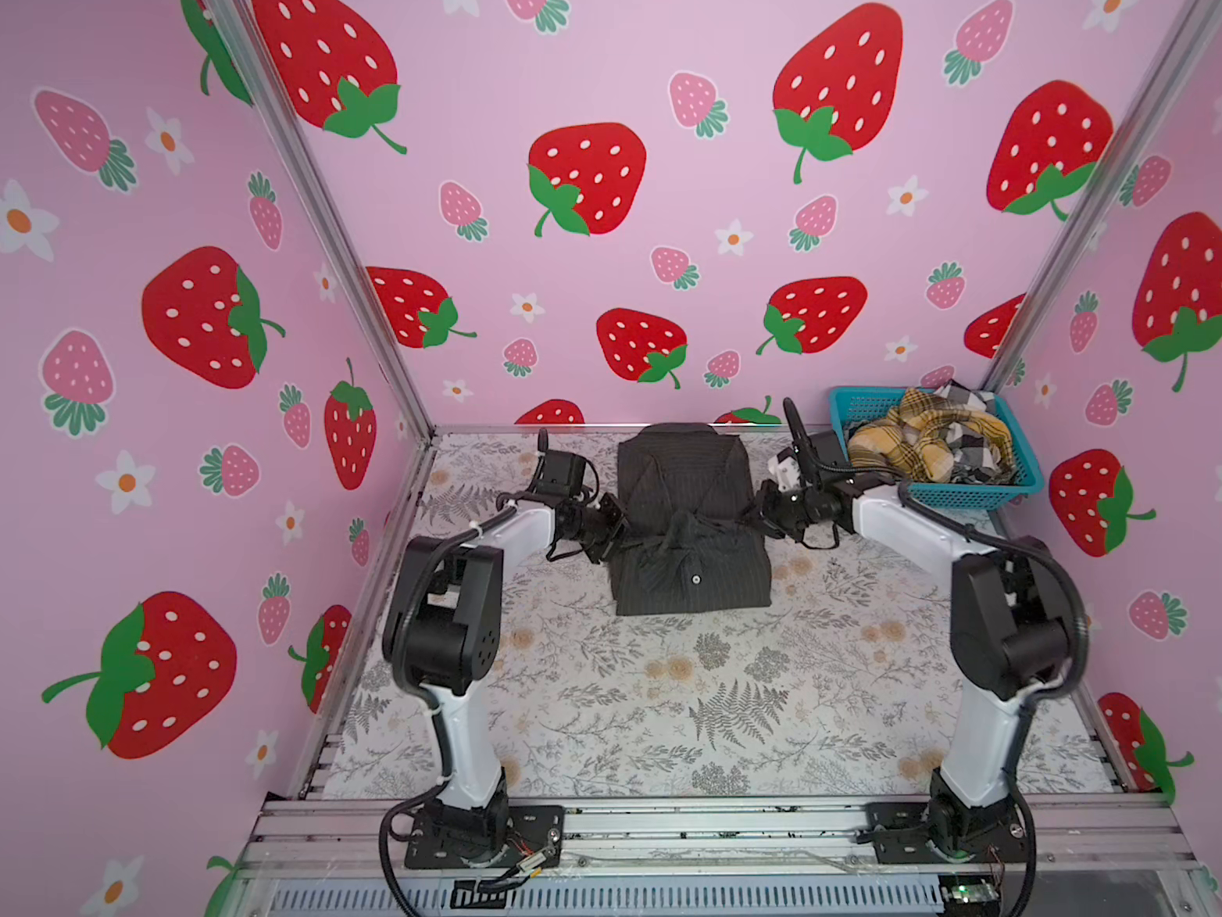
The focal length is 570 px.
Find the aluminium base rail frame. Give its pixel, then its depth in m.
(298, 856), 0.739 m
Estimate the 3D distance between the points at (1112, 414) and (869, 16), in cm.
66.2
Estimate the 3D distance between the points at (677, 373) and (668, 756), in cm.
71.0
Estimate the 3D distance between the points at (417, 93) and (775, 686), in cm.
100.6
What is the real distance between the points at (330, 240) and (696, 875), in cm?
106.8
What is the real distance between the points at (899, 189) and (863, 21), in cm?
23.8
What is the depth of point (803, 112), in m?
0.81
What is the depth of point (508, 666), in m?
0.90
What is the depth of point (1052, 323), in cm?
101.1
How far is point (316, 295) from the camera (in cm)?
90.9
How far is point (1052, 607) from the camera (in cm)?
52.8
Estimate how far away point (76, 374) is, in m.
0.53
